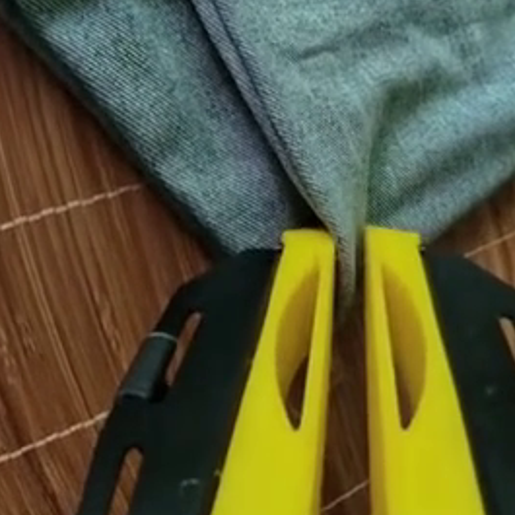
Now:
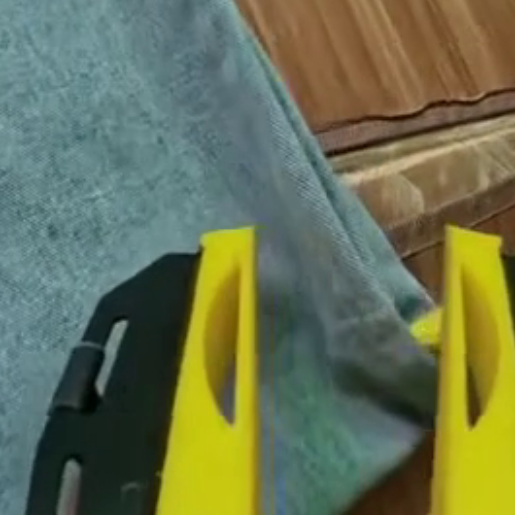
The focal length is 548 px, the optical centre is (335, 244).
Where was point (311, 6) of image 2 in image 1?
out of view
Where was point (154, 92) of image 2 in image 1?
out of view
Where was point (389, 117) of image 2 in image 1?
out of view
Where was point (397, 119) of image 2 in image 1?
out of view
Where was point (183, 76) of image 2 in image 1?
out of view
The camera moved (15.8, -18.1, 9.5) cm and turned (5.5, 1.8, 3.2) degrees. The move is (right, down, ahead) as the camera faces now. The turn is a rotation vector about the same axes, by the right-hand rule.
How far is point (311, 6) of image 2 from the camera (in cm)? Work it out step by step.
Match in image 1: out of view, so can't triangulate
Depth ≈ 27.0 cm
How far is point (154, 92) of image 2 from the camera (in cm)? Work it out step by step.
Match in image 1: out of view, so can't triangulate
Depth ≈ 19.6 cm
